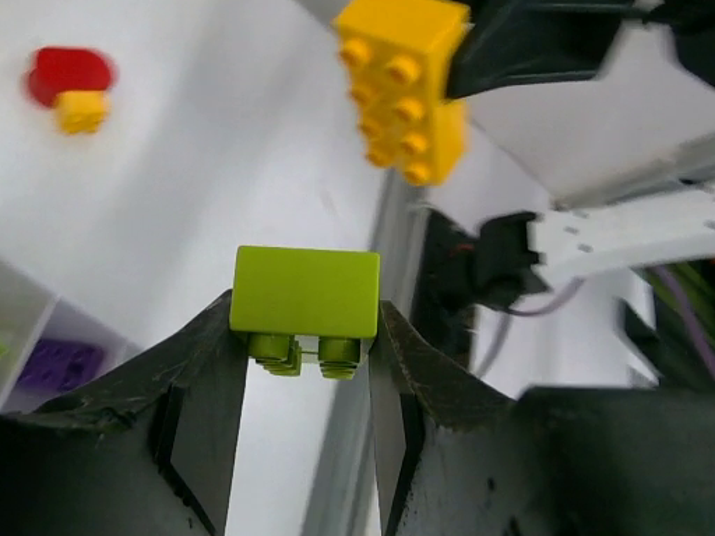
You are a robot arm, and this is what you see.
Give me the range from the camera to the spot at <151, 492>.
Approx. 67 mm.
Need depth of the spot at <358, 201> from the camera.
Approx. 622 mm.
Looking from the camera, how much further away is the spot at <158, 212> than the spot at <6, 376>?
Approx. 176 mm.
Say whether the spot at <73, 173> is located less than 200 mm from the camera that shot this.
No.
